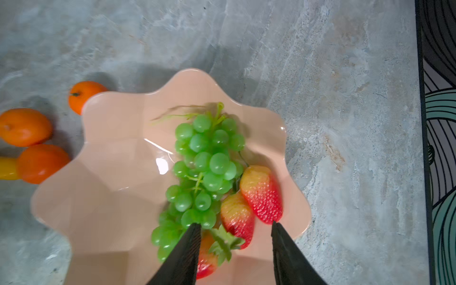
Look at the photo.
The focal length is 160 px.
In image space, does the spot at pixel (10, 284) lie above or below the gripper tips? below
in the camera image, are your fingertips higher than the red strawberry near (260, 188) no
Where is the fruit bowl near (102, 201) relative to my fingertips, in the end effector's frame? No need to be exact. 15 centimeters left / 5 centimeters down / 7 centimeters forward
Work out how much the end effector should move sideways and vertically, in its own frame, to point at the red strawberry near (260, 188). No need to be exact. 3 centimeters right / 3 centimeters down
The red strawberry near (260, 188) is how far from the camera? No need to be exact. 17 centimeters
